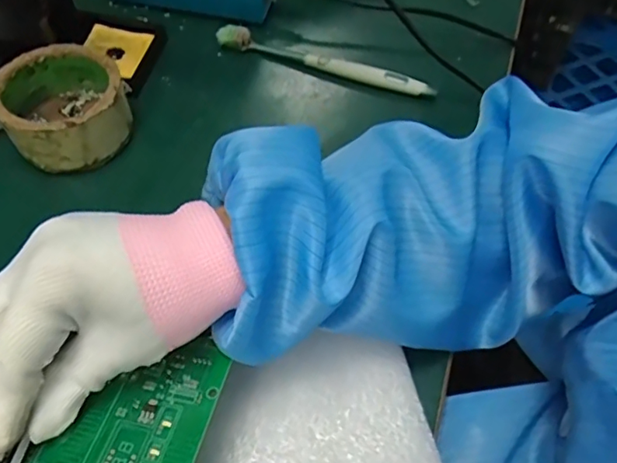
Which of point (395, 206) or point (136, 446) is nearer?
point (136, 446)

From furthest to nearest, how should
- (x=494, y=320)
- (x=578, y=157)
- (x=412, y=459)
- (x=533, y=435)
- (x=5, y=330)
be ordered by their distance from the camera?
1. (x=533, y=435)
2. (x=494, y=320)
3. (x=412, y=459)
4. (x=578, y=157)
5. (x=5, y=330)

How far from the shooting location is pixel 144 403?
0.789 feet

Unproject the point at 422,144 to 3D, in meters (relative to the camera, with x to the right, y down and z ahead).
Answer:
(0.061, -0.047, 0.290)

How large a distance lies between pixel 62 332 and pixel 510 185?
0.724 ft

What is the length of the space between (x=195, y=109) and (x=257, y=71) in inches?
2.61

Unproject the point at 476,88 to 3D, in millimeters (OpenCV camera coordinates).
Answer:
(133, -113, 425)

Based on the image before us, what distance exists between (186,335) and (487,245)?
16.6 cm

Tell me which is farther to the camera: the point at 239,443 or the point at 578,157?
the point at 239,443

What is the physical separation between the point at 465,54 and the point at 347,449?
369 mm

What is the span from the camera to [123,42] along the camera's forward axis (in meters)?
0.449

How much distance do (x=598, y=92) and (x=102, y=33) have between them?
1291 millimetres

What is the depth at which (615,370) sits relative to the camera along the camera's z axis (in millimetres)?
251

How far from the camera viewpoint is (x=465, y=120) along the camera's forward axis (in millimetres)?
430

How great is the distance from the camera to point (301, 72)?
45.2cm

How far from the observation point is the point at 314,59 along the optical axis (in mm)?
453

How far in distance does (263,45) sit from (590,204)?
30.5 centimetres

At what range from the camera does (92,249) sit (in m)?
0.211

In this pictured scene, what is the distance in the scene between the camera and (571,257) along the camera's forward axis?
10.73 inches

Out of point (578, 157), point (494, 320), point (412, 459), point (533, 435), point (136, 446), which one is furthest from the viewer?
point (533, 435)

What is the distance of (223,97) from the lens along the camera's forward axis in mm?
433

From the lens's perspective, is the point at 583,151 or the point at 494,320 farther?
the point at 494,320

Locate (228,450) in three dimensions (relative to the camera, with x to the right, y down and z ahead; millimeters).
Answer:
(-41, 112, 276)
